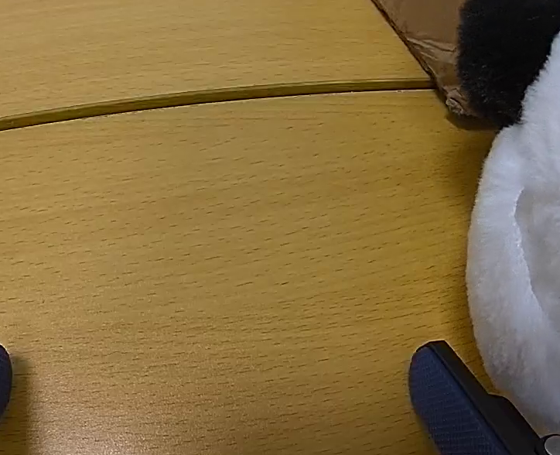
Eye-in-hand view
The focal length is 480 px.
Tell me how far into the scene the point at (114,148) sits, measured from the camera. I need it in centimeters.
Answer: 16.2 centimeters
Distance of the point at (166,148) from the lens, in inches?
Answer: 6.5 inches
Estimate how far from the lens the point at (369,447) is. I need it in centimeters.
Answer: 11.7 centimeters
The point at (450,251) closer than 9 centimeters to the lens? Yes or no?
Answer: No
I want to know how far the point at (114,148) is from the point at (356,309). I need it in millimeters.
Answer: 100 millimeters
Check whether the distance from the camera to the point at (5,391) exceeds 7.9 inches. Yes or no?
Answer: No
